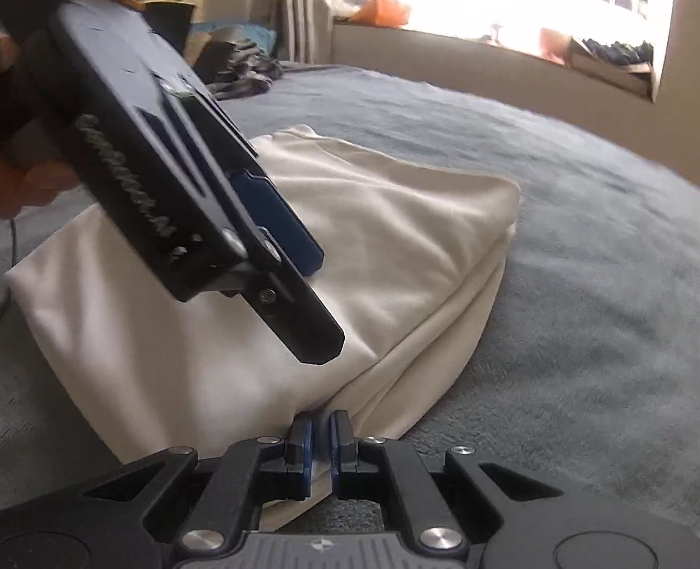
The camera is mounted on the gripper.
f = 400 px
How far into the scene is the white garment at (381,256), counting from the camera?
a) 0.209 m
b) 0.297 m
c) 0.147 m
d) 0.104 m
a)

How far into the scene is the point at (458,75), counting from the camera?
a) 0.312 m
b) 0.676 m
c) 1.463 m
c)

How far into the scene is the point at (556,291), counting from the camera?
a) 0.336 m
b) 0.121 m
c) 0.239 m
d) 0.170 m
c)

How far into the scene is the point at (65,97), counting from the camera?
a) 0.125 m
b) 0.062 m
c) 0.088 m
b)

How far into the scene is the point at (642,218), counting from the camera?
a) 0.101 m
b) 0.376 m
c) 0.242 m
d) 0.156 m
b)

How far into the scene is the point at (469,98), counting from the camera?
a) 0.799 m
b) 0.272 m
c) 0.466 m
a)

